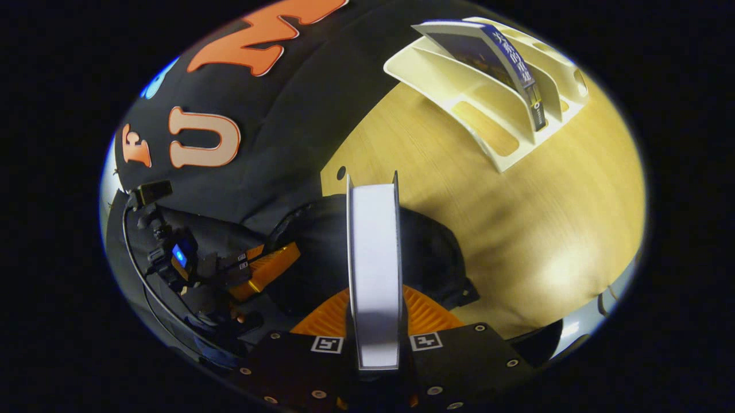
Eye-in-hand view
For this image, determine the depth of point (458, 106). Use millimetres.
312

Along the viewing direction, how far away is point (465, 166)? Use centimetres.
31.1

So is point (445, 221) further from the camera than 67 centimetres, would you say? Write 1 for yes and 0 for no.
0

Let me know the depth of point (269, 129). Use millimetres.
471

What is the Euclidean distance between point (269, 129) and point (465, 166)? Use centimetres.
56.5

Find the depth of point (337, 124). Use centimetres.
57.3

